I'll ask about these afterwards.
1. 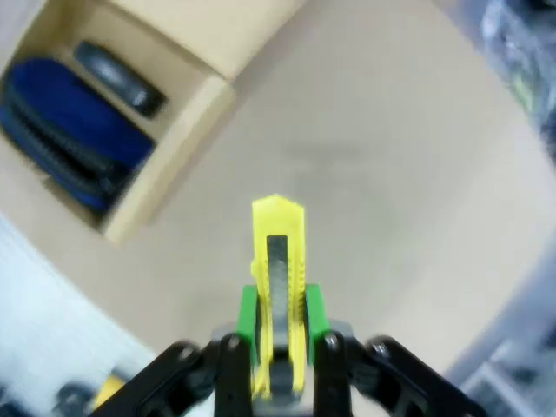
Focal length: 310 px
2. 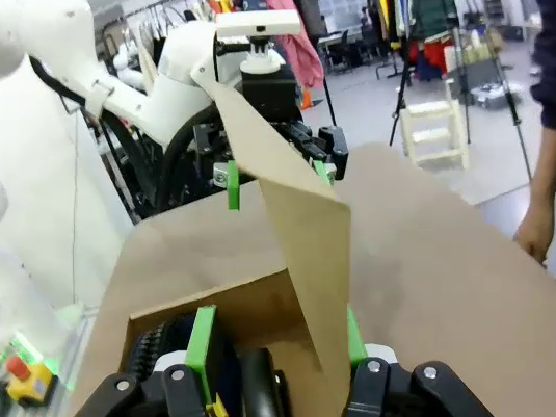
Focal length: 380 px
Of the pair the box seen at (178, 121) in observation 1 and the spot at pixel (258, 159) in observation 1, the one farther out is the spot at pixel (258, 159) in observation 1.
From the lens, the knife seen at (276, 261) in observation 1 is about 0.131 m away.
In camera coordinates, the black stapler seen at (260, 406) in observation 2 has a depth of 0.282 m.
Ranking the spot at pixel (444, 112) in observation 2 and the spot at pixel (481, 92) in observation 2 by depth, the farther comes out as the spot at pixel (481, 92) in observation 2.
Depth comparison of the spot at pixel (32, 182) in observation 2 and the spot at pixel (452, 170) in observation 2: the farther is the spot at pixel (452, 170) in observation 2.
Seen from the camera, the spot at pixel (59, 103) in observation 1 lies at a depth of 0.244 m.
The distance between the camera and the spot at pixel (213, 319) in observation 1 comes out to 0.379 m.
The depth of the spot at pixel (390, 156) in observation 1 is 0.347 m.
